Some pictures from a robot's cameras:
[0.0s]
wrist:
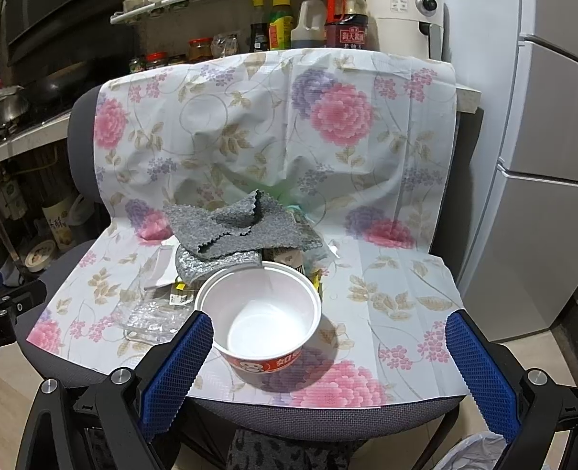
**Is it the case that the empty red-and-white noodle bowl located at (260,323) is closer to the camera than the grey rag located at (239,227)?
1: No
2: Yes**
2

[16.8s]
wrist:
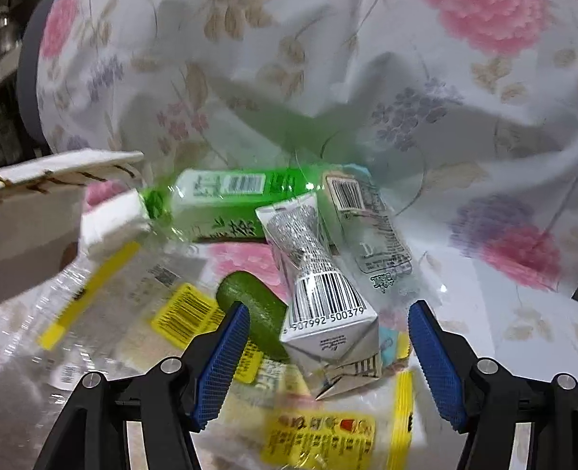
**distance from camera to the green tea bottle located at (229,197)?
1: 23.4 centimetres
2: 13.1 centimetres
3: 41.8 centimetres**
1

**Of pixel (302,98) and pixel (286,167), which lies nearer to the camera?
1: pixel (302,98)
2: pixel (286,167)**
1

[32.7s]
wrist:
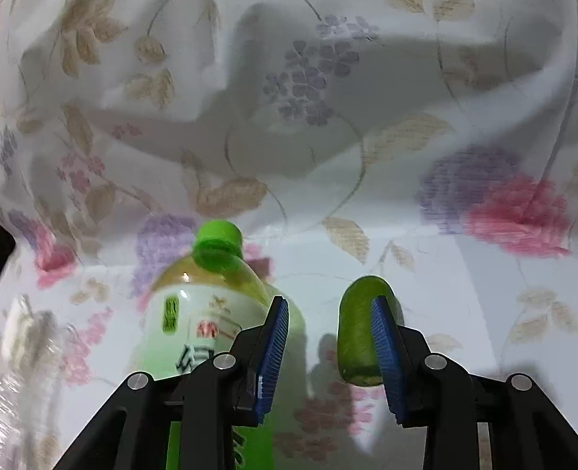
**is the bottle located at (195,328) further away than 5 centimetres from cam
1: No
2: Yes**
2

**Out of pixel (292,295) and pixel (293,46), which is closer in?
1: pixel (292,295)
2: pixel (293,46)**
2

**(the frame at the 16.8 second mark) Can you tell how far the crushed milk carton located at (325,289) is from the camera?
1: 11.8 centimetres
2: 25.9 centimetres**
1

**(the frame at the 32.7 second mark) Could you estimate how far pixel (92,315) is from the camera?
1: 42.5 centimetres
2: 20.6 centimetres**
2

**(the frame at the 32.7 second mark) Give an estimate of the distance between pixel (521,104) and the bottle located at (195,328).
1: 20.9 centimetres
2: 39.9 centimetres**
1

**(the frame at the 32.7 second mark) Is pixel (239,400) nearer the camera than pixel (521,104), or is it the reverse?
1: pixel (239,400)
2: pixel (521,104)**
1

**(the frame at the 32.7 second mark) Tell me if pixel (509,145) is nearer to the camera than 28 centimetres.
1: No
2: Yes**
2

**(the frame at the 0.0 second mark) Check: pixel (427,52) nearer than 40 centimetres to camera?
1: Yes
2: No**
2

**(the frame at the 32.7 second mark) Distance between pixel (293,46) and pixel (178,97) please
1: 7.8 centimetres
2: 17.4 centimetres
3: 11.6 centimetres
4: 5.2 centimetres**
1

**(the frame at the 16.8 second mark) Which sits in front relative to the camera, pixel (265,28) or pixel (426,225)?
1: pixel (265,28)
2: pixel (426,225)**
1

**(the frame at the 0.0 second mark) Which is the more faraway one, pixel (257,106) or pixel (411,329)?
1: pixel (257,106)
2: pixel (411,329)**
1

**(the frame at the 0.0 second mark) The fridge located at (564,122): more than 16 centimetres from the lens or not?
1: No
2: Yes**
2

